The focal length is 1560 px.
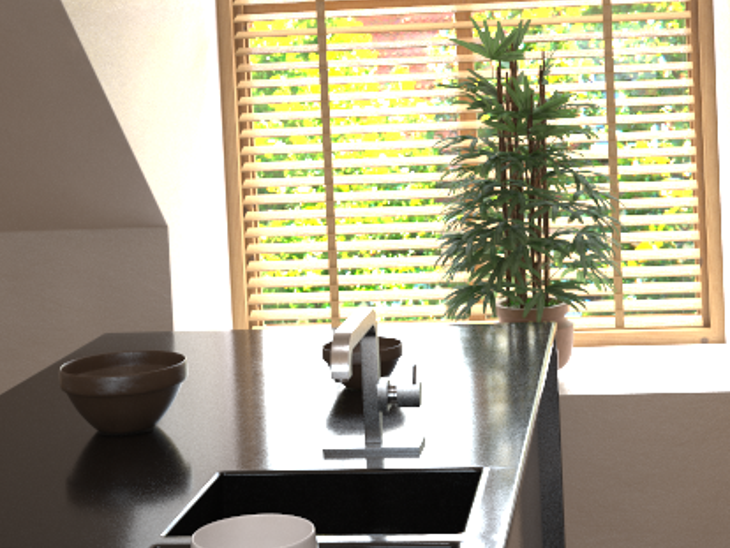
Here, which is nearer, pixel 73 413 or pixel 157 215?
pixel 73 413

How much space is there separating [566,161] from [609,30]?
583 millimetres

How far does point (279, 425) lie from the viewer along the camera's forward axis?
2.60 metres

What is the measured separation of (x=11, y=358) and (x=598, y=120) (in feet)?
5.70

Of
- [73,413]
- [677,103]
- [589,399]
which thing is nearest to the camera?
[73,413]

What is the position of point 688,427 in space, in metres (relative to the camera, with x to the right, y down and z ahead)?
(0.82, 0.38, 3.96)

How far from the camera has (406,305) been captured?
4.72 m

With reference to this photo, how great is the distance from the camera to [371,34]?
4.61 meters

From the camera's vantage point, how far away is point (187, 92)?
14.1ft

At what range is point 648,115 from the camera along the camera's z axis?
4.43 metres

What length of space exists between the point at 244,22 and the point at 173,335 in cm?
138

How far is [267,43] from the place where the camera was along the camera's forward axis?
467cm

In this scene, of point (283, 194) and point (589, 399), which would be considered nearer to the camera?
point (589, 399)

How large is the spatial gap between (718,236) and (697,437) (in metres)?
0.75

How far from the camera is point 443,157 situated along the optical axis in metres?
4.54

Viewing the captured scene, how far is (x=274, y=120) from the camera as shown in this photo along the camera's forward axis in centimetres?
456

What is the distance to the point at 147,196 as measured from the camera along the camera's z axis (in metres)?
3.98

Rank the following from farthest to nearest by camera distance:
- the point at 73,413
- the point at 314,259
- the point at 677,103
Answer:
the point at 314,259, the point at 677,103, the point at 73,413

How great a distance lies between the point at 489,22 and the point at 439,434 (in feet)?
7.25

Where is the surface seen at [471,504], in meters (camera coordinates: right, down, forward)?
(0.14, 0.30, 2.11)

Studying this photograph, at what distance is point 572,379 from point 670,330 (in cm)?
52

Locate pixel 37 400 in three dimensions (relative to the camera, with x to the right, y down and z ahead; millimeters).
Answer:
(-585, 223, 2888)
